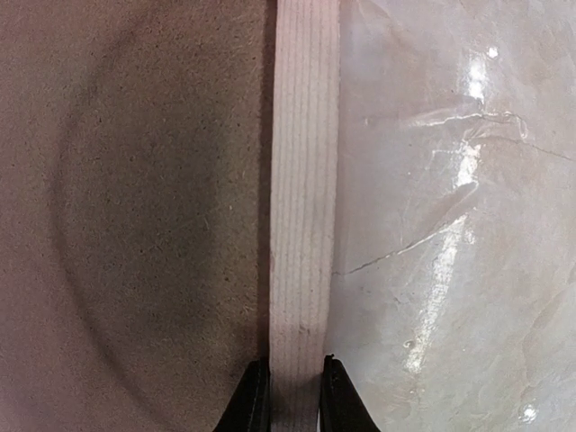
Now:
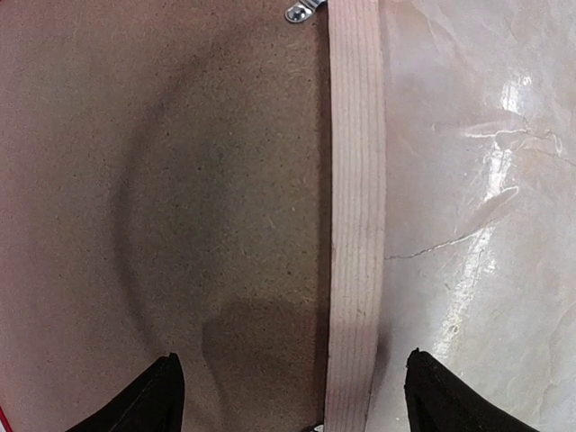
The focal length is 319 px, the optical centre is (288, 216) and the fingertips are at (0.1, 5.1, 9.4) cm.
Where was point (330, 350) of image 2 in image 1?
[271, 367]
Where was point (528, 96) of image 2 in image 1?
[483, 75]
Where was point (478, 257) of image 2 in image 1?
[431, 266]
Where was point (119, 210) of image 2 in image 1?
[54, 203]
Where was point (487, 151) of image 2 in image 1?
[435, 144]
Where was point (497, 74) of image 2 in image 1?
[443, 51]
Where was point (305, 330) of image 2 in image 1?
[247, 342]
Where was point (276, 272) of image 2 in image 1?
[213, 277]
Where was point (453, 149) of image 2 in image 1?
[392, 146]
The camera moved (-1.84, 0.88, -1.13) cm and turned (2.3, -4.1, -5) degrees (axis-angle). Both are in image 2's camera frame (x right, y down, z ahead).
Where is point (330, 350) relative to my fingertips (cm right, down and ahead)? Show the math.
Same point in image 1: (271, 367)
Lens distortion: too large to triangulate
Estimated depth ≈ 10.9 cm
Right of the camera ≈ 1.5 cm
Down from the camera ≈ 4.9 cm
From the fingertips = (right, down, depth) - fingertips = (1.5, 4.9, 10.9) - (0.1, 5.1, 9.4) = (1.4, -0.2, 1.5) cm
Would the fingertips close on that exact spot? maybe
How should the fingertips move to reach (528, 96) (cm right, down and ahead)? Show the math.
Same point in image 1: (483, 75)
Lens distortion: too large to triangulate
Estimated depth ≈ 9.0 cm
Right of the camera ≈ 9.0 cm
Down from the camera ≈ -4.5 cm
From the fingertips = (right, down, depth) - fingertips = (9.0, -4.5, 9.0) - (0.1, 5.1, 9.4) = (8.9, -9.6, -0.4) cm
Would the fingertips close on that exact spot? no
